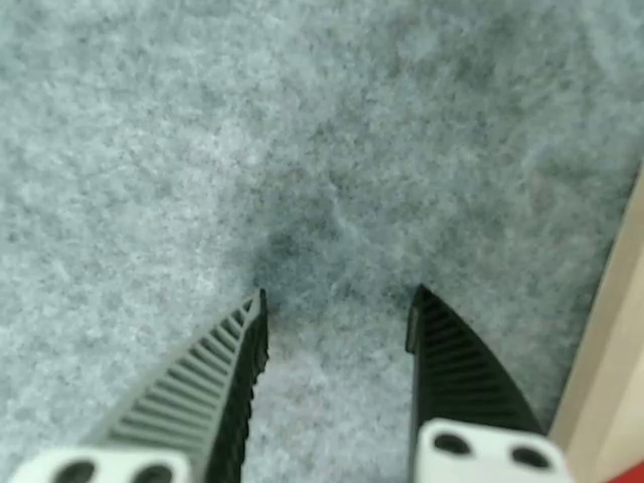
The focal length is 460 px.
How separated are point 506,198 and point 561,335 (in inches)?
1.62

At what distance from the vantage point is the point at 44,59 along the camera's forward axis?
3.69 inches

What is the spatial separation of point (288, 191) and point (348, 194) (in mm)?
14

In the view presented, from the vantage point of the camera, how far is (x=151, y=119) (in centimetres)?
9.8

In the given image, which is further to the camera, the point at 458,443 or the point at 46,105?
the point at 46,105

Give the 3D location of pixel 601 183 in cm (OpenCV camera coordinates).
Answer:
(6.6, -1.2, 10.5)

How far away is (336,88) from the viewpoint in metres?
0.097

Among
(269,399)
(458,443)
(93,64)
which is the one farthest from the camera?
(269,399)

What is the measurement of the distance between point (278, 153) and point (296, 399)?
2.57 inches

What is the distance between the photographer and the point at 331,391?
121 millimetres

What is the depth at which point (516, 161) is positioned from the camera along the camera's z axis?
0.339ft

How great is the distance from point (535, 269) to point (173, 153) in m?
0.089

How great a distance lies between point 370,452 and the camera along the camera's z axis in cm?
12.8

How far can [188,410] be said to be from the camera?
0.263 feet

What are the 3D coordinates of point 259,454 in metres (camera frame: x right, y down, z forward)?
(-0.015, 0.060, 0.127)

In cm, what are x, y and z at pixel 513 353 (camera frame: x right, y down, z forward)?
(5.3, 3.1, 11.9)

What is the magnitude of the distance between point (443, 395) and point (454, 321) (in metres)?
0.023

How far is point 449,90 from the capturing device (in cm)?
9.8

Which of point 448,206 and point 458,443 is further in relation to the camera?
point 448,206

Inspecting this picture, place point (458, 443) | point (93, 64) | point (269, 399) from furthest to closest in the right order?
point (269, 399) → point (93, 64) → point (458, 443)

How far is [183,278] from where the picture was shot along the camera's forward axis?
11.0cm

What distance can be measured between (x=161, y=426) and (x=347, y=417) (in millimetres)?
61

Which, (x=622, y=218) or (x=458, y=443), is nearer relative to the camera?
(x=458, y=443)
